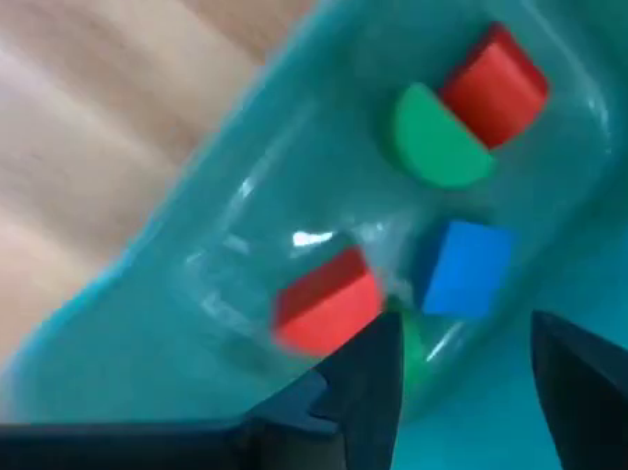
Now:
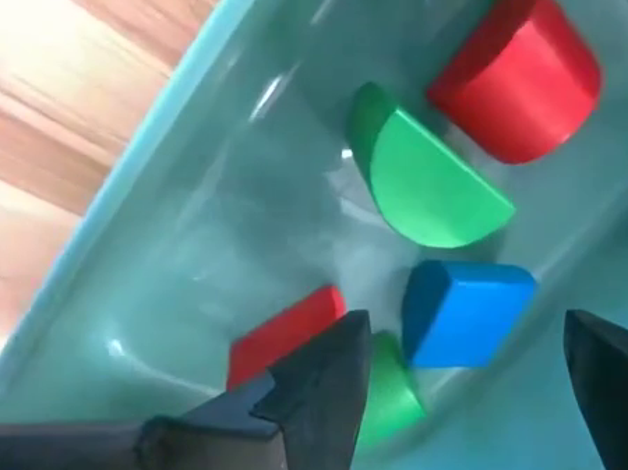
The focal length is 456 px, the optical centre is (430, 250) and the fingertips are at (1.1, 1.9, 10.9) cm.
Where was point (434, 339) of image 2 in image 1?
[440, 286]
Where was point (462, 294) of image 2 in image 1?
[461, 243]
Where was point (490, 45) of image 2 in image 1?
[471, 57]
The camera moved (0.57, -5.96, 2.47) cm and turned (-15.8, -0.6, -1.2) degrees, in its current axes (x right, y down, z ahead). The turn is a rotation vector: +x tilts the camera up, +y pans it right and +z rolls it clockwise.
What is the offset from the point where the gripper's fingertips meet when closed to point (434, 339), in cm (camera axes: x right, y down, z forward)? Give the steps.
Same point in image 1: (440, 286)
Lens distortion: small
Corrected for the turn = (440, 286) rotated by (15.8, 0.6, 1.2) degrees = (446, 159)
Parallax in y = 159 − 339 = -180 px
Pixels from centre = 159 − 250 = -91 px
Depth = (focal length × move down − pixels from centre × move ahead) ÷ parallax = (456 × (-5.96) − (-91) × 2.47) ÷ (-180) = (-2717.76 − (-224.77)) ÷ (-180) = -2492.99 ÷ (-180) = 13.8 cm
Right of the camera = (x − centre x) × depth ÷ focal length = (434 − 430) × 13.8 ÷ 456 = 0.1 cm
Down from the camera = (y − centre y) × depth ÷ focal length = (339 − 250) × 13.8 ÷ 456 = 2.7 cm
From the fingertips = (right, down, depth) − fingertips = (0.1, 2.7, 13.8) − (1.1, 1.9, 10.9) = (-1.0, 0.8, 2.9) cm
Between the fingers? no
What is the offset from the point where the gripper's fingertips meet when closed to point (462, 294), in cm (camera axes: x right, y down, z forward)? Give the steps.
Same point in image 1: (461, 243)
Lens distortion: small
Corrected for the turn = (461, 243) rotated by (15.8, 0.6, 1.2) degrees = (469, 114)
Parallax in y = 114 − 294 = -180 px
Pixels from centre = 114 − 250 = -136 px
Depth = (focal length × move down − pixels from centre × move ahead) ÷ parallax = (456 × (-5.96) − (-136) × 2.47) ÷ (-180) = (-2717.76 − (-335.92)) ÷ (-180) = -2381.84 ÷ (-180) = 13.2 cm
Right of the camera = (x − centre x) × depth ÷ focal length = (462 − 430) × 13.2 ÷ 456 = 0.9 cm
Down from the camera = (y − centre y) × depth ÷ focal length = (294 − 250) × 13.2 ÷ 456 = 1.3 cm
From the fingertips = (right, down, depth) − fingertips = (0.9, 1.3, 13.2) − (1.1, 1.9, 10.9) = (-0.2, -0.6, 2.3) cm
Between the fingers? no
